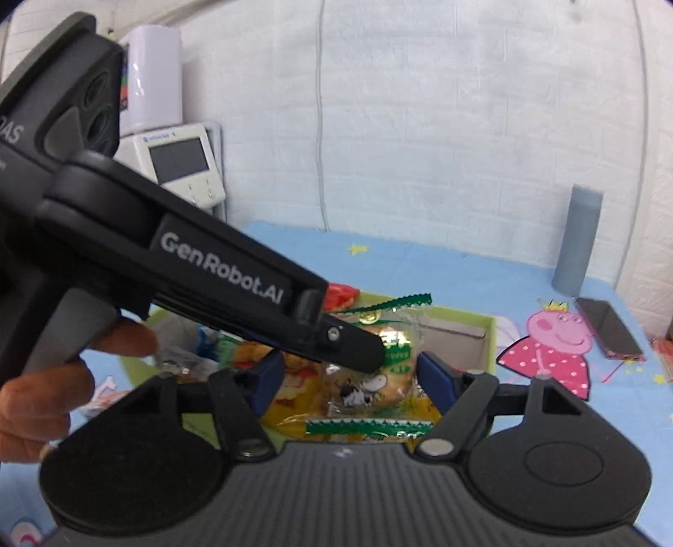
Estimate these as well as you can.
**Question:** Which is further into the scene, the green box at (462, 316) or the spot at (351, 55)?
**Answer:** spot at (351, 55)

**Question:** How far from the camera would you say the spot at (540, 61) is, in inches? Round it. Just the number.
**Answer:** 15

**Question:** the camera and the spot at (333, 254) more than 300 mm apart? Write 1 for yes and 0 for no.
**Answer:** 1

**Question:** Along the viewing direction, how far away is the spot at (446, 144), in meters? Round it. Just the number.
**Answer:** 0.54

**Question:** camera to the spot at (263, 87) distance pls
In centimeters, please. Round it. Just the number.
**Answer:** 63

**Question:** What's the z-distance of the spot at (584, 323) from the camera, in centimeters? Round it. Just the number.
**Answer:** 38

